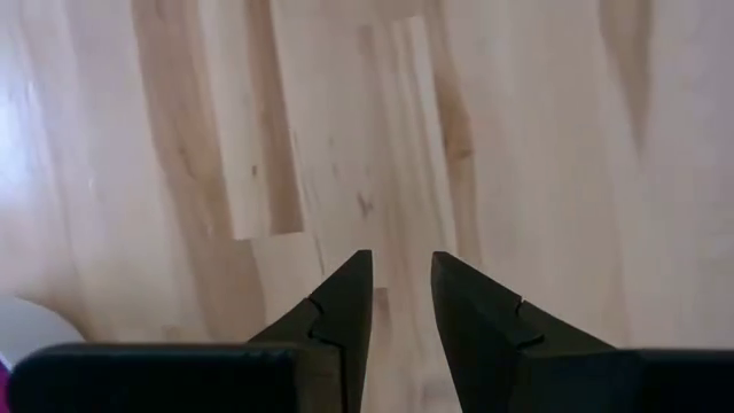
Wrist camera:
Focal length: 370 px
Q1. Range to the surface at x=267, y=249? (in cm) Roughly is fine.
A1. About 22 cm

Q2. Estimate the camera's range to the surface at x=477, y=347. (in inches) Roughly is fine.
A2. About 3 in

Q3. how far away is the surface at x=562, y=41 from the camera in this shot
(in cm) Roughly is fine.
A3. About 21 cm

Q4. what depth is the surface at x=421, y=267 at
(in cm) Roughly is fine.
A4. About 22 cm

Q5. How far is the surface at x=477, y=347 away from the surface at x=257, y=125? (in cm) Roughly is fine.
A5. About 19 cm

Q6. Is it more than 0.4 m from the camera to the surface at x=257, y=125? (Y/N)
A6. N

